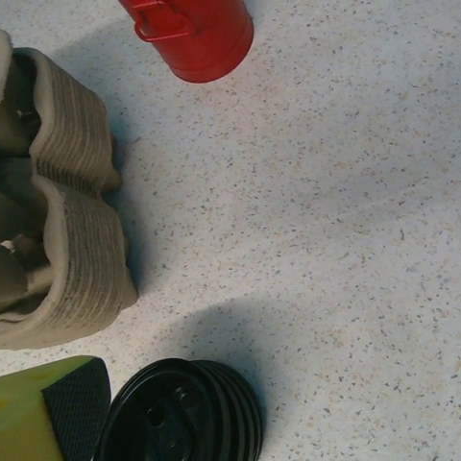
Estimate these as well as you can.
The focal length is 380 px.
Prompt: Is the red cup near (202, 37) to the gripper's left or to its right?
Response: left

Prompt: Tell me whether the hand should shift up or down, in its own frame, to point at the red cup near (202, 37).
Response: up

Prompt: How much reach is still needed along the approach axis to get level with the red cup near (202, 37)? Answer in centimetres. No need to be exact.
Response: 27 cm

